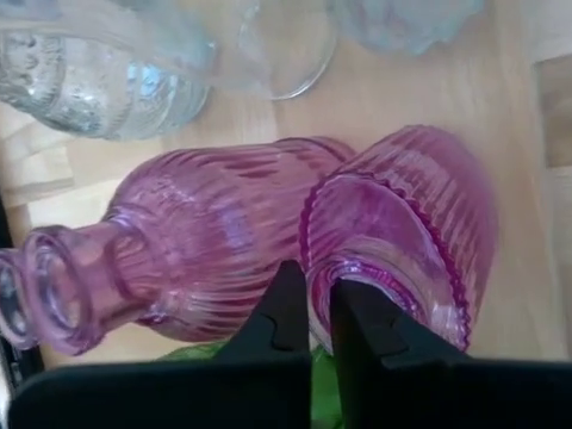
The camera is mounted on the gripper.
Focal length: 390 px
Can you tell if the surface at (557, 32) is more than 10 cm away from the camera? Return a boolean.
true
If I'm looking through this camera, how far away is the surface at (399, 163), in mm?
121 mm.
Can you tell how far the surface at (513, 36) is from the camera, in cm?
Maybe 17.2 cm.
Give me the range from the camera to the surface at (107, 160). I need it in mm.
Looks like 340 mm.
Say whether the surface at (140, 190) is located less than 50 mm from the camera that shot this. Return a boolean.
false
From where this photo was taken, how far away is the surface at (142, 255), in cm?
Somewhere near 11.2 cm.
